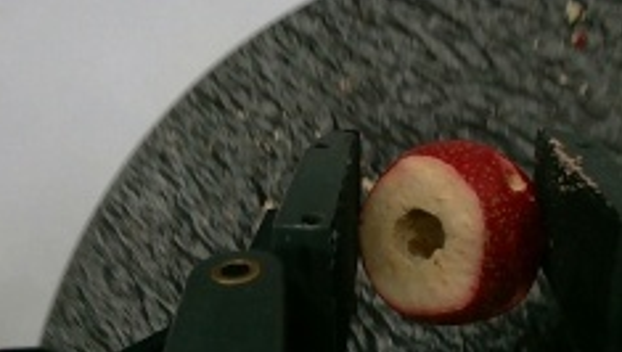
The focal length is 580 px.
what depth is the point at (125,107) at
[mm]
272
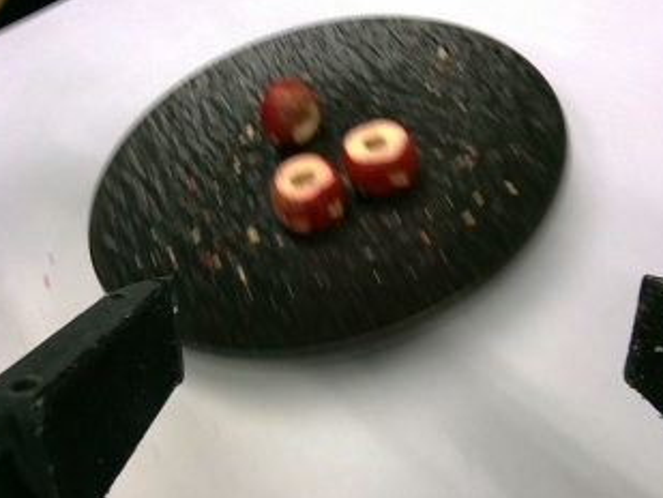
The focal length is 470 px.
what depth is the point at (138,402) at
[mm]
77
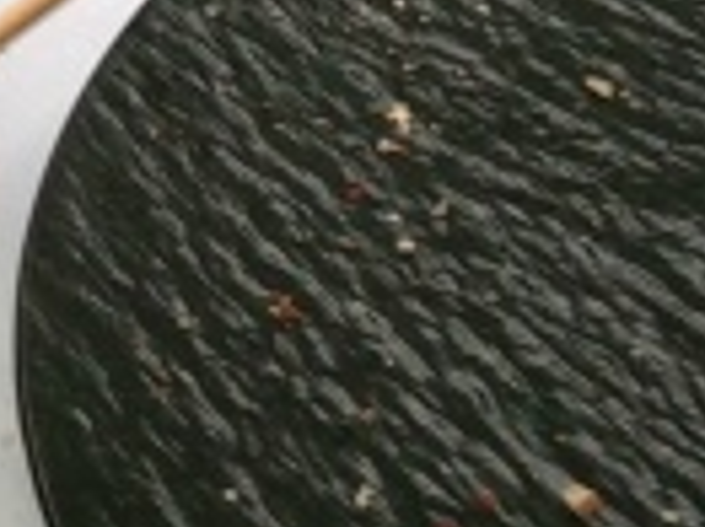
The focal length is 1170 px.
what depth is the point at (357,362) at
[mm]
186
